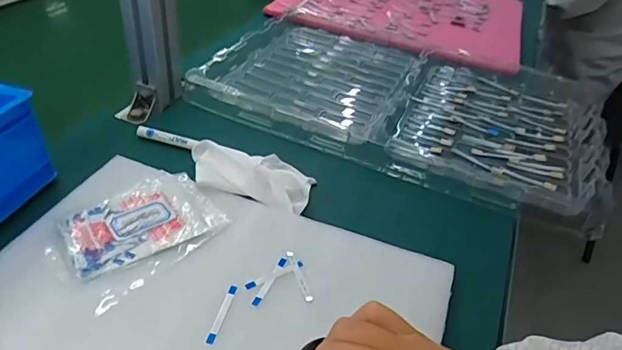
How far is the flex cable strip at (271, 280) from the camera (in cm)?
37.2
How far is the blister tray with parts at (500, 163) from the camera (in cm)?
59.5
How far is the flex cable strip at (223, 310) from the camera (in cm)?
34.7
